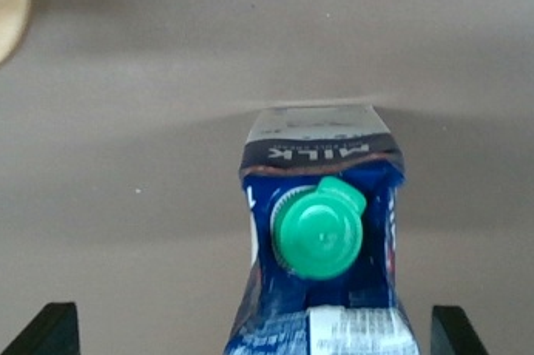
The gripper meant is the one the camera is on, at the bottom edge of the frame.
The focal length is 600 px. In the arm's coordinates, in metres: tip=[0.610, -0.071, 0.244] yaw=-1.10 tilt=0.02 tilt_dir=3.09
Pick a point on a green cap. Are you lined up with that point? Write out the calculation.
Green cap: pixel (315, 223)
Where the gripper would land: (264, 278)
Offset right in the image: about 0.018 m
Offset up in the image: about 0.020 m
Image right, in the arm's axes = (cos(yaw), sin(yaw)) = (cos(-1.10), sin(-1.10)) = (0.454, -0.891)
Image up, in the arm's axes = (-sin(yaw), cos(yaw)) = (0.891, 0.454)
Move = offset right * image right + offset up * image up = 0.018 * (0.454, -0.891) + 0.020 * (0.891, 0.454) = (0.026, -0.007) m
New position = tip + move = (0.610, -0.071) + (0.026, -0.007) = (0.636, -0.078) m
Distance to move = sqrt(0.026^2 + (-0.007)^2) = 0.027 m
Lined up (within 0.02 m)? 0.027 >= 0.02, so no
